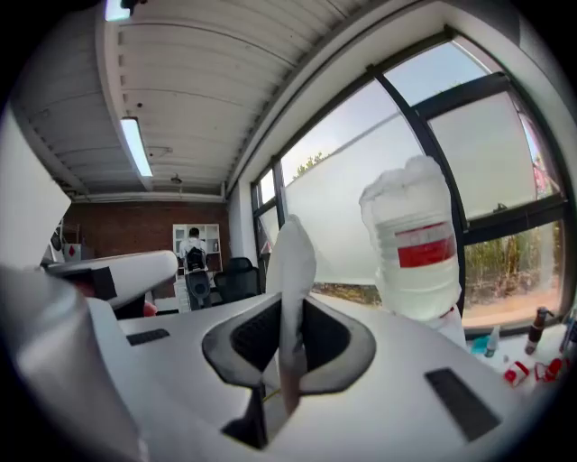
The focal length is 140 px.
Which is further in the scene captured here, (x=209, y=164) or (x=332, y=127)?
(x=209, y=164)

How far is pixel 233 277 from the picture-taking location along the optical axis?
129.9 cm

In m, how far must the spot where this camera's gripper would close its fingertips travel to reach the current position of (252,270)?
1.498

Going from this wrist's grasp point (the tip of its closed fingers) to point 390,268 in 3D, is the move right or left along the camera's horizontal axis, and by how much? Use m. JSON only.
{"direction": "right", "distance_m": 0.287}

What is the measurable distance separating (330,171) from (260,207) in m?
1.495

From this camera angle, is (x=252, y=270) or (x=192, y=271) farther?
(x=192, y=271)

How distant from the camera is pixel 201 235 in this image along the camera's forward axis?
8.528 feet

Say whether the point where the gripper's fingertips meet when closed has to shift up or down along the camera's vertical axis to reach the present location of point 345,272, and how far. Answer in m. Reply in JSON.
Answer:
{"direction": "down", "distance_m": 0.349}

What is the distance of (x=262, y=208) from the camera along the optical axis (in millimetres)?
2313

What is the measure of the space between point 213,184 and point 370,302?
140.70 inches

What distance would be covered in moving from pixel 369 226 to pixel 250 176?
2435 mm

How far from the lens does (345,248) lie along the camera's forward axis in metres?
1.134

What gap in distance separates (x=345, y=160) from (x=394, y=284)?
3.587 feet

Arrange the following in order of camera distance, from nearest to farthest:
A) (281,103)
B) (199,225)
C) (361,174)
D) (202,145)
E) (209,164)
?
(361,174)
(281,103)
(202,145)
(209,164)
(199,225)

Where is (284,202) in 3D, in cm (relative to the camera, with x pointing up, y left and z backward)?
(34.4, 11.2, -182.4)

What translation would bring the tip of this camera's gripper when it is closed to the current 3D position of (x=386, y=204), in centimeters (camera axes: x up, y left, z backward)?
(11.6, -25.8, -21.4)

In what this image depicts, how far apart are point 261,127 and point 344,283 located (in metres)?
1.995

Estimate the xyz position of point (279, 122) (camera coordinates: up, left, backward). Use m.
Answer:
(1.201, 0.146, -1.314)

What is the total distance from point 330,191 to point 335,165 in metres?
0.252

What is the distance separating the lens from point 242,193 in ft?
8.138

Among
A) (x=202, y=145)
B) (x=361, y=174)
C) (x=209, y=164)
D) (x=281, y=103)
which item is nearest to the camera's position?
(x=361, y=174)

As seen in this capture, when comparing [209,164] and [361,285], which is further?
[209,164]

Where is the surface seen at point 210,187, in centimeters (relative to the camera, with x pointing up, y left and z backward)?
(99.6, 201.5, -296.0)

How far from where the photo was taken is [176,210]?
2432 millimetres

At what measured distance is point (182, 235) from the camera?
2.314 metres

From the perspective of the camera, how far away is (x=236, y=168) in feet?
7.339

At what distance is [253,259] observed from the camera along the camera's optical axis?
2.410 m
